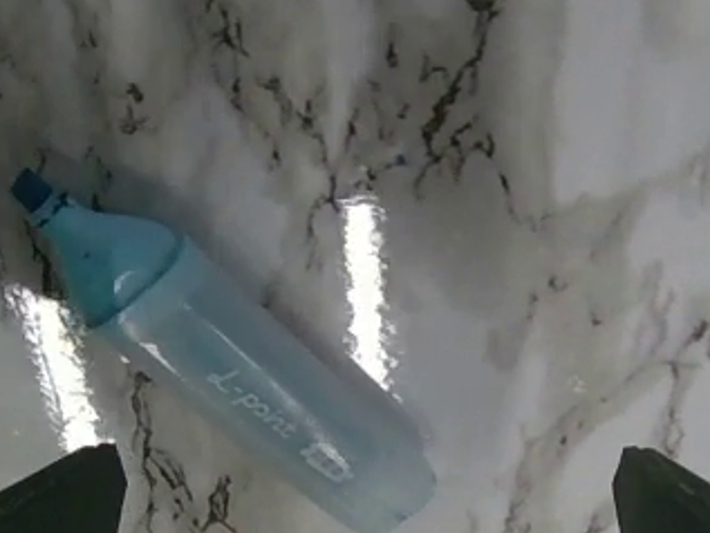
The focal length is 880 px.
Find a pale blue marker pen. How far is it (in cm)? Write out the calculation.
Pixel: (142, 285)
Endpoints: (182, 390), (252, 302)
Size in the image = √((252 - 182)² + (390 - 302)²) = 112 px
Real size ≈ 2.0 cm
Distance = focal length · real size / size in the image = 880 · 2.0 / 112 = 15.7 cm
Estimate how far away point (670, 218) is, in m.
0.175
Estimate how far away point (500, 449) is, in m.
0.202
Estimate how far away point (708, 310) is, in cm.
19.1
